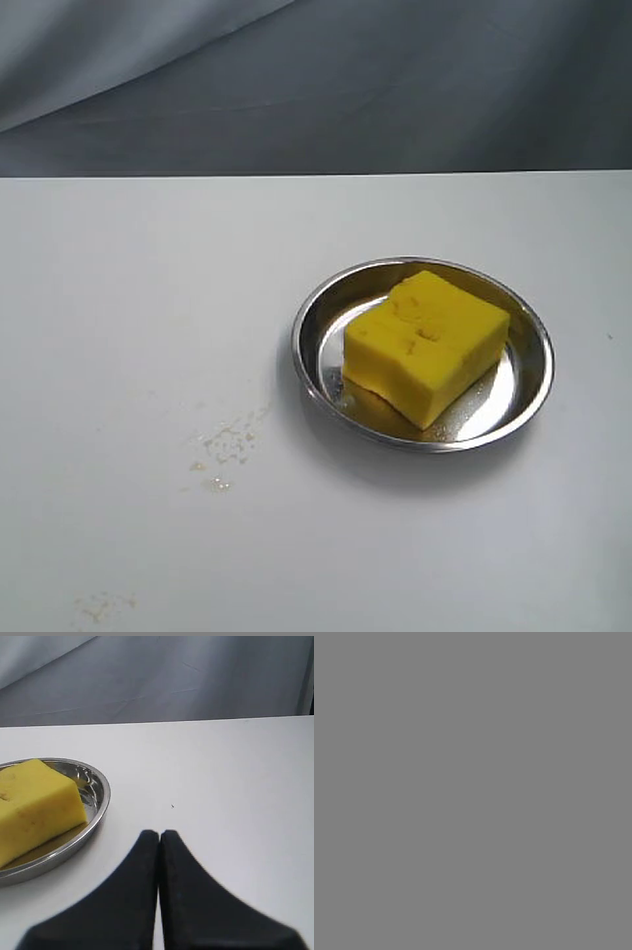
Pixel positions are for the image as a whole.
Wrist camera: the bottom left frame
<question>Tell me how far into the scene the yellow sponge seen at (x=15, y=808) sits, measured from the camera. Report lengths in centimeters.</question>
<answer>34.9 centimeters.</answer>
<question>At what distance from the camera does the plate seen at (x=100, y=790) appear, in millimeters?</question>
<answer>421 millimeters.</answer>
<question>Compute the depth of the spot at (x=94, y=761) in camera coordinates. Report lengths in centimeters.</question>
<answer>54.9 centimeters.</answer>
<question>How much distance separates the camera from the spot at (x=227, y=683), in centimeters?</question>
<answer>109.4 centimeters.</answer>
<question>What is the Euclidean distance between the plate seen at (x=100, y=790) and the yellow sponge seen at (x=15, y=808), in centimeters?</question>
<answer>10.9 centimeters.</answer>
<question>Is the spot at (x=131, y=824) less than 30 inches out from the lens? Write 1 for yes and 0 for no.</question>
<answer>1</answer>
